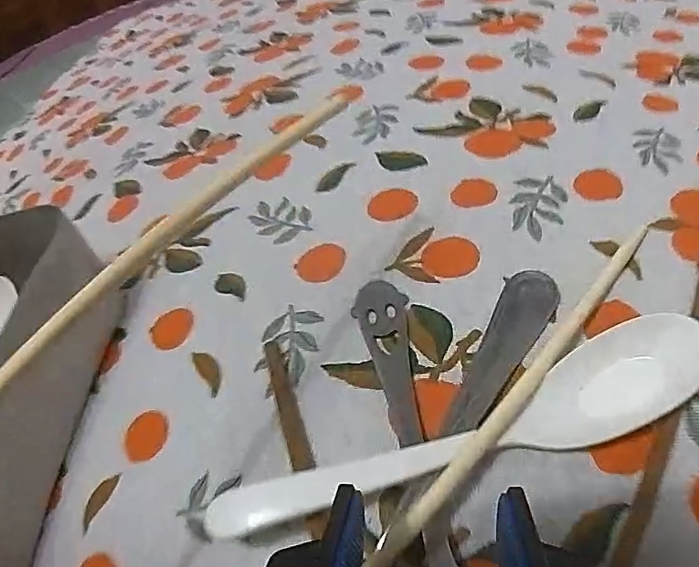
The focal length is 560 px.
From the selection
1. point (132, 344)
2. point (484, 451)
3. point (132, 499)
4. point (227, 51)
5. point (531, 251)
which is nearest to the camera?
point (484, 451)

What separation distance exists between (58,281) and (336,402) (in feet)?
0.40

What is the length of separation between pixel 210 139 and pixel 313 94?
0.220ft

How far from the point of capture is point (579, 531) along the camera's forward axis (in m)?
0.13

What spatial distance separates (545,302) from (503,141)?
9.9cm

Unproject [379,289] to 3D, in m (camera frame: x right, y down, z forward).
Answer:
(0.011, 0.002, 0.209)

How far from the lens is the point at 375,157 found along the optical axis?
0.27 metres

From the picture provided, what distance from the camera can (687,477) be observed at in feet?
0.43

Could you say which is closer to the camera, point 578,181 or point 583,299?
point 583,299

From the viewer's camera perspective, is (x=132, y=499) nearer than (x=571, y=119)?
Yes

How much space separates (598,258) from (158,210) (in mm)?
221

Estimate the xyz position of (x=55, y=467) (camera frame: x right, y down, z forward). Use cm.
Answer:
(-11.9, 6.7, 19.3)

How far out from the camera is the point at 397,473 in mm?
149

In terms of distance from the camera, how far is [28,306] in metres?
0.19

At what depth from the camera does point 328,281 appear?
0.724ft

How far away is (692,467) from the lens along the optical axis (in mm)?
133

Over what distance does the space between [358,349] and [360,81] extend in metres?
0.20

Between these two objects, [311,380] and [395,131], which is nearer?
[311,380]

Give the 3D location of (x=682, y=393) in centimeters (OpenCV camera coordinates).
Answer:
(9.2, 2.9, 13.5)

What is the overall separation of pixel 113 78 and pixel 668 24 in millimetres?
473

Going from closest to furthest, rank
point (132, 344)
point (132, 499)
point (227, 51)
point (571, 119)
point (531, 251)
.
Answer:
point (132, 499) → point (531, 251) → point (132, 344) → point (571, 119) → point (227, 51)

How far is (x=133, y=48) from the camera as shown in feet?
1.77

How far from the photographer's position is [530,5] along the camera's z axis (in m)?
0.36
